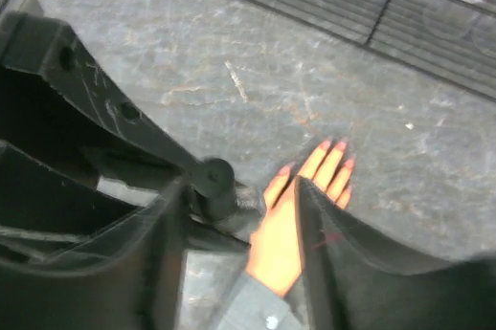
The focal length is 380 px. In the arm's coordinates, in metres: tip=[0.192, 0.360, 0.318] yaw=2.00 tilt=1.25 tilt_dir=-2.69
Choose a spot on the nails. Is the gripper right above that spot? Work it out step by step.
Nails: pixel (339, 146)
Where the gripper would land: (245, 193)
Offset right in the image ≈ 0.094 m
Offset up in the image ≈ 0.114 m
Image right, in the arm's axes = (cos(yaw), sin(yaw)) = (cos(2.00), sin(2.00)) = (-0.416, 0.909)
Image up, in the arm's axes = (-sin(yaw), cos(yaw)) = (-0.909, -0.416)
Move = offset right · image right + offset up · image up = 0.094 · (-0.416, 0.909) + 0.114 · (-0.909, -0.416) = (-0.143, 0.038) m
Target = tip + move = (0.192, 0.360) + (-0.143, 0.038) = (0.049, 0.398) m
Length of the move = √((-0.143)² + 0.038²) = 0.148 m
Lined up (within 0.02 m)? 0.148 ≥ 0.02, so no
